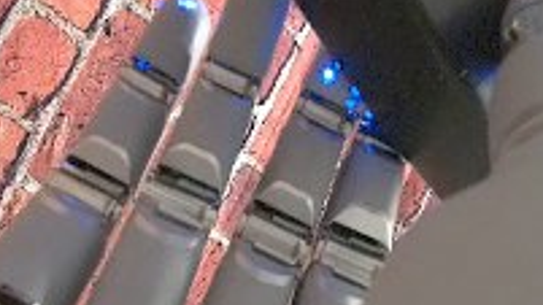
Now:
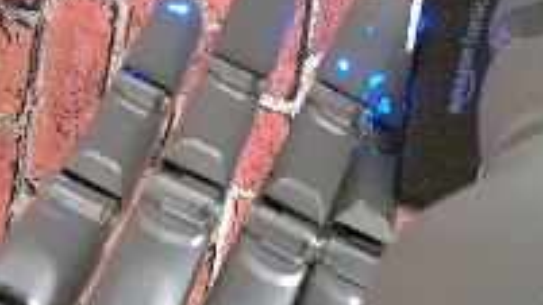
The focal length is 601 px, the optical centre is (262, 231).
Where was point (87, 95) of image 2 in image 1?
out of view
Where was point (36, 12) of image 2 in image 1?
out of view
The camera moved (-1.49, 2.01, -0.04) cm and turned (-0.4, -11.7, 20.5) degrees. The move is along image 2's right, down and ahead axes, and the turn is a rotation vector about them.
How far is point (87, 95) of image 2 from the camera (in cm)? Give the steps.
In image 1: out of view, so can't triangulate
Depth by eye ≈ 59.2 cm
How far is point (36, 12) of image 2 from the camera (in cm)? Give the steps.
In image 1: out of view, so can't triangulate
Depth by eye ≈ 57.8 cm
